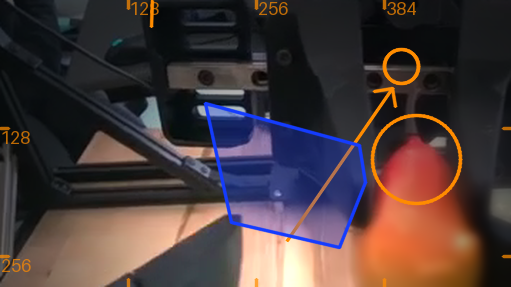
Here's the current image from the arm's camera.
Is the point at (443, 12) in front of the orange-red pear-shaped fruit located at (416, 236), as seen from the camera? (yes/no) no
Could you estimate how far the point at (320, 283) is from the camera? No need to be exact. about 19 inches
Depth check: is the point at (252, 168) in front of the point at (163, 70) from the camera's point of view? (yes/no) no
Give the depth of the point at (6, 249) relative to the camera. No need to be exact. about 22 inches
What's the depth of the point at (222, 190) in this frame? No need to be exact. about 24 inches
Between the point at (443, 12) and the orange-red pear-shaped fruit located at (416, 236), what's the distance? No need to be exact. about 4 inches
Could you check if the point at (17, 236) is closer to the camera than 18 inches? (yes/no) no
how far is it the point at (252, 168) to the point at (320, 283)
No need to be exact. about 8 inches
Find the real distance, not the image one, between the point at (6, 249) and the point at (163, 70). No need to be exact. about 19 inches
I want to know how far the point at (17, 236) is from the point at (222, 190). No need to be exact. about 10 inches
